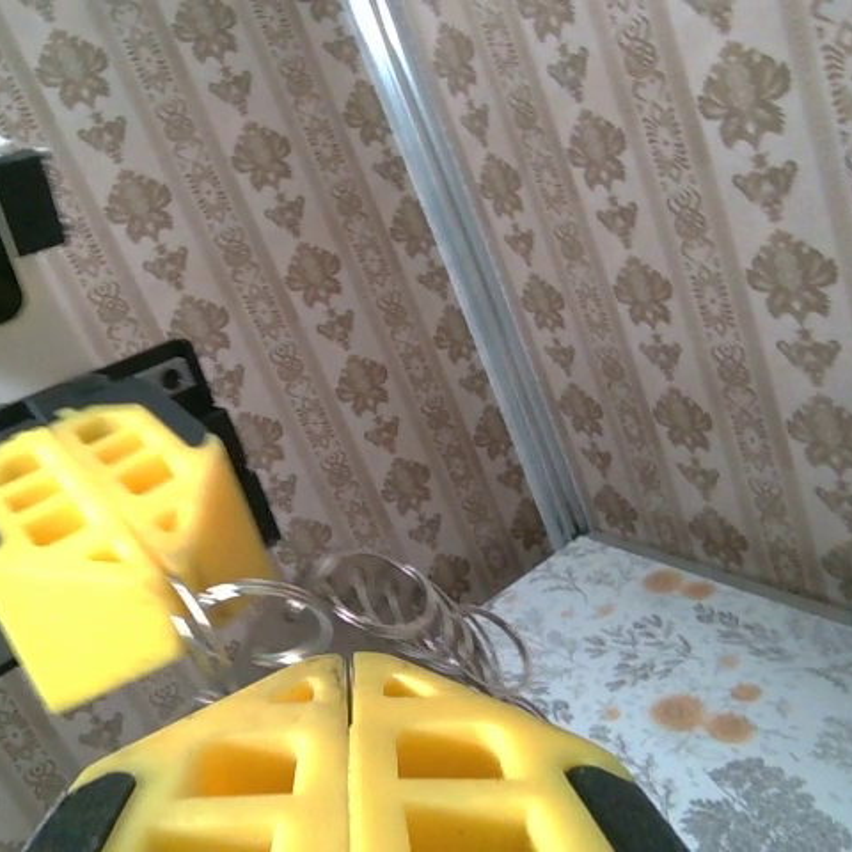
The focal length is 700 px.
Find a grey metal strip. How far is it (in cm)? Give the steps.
Location: (481, 288)
Opposite edges: (451, 275), (494, 259)
Span in the image = √((494 - 451)² + (275 - 259)²) = 46 px
Actual span ≈ 5.3 cm
Distance = focal length · actual span / span in the image = 700 · 5.3 / 46 = 80.7 cm
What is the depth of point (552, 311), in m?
0.766
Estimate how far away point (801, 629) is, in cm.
58.6
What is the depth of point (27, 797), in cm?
70.1
